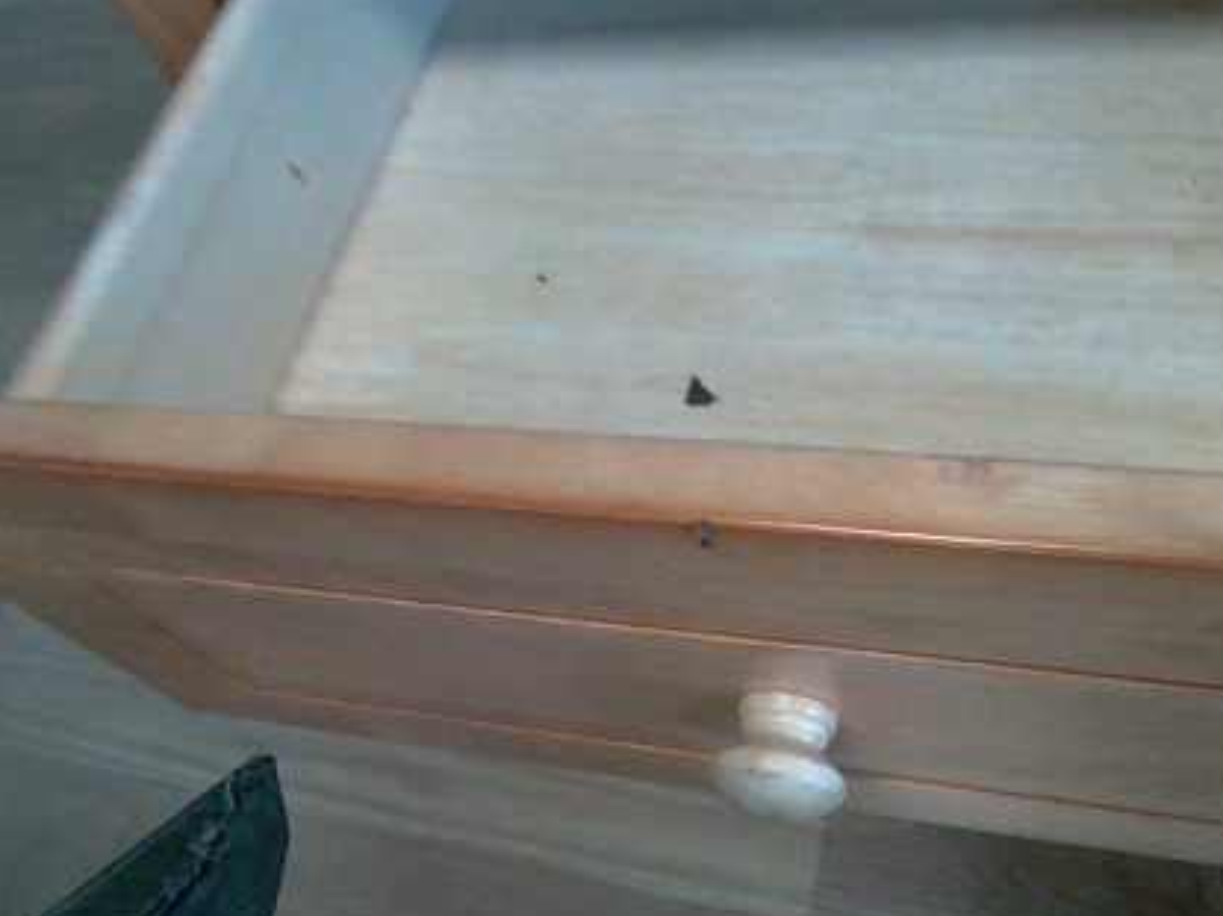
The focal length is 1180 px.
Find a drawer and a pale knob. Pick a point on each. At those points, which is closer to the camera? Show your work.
Drawer: pixel (979, 266), depth ~ 31.1 cm
Pale knob: pixel (782, 776), depth ~ 20.7 cm
Comparison: 20.7 < 31.1
Closer: pale knob
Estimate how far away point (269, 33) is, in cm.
32.7
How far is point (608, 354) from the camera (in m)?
0.326
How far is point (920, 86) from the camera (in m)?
0.347
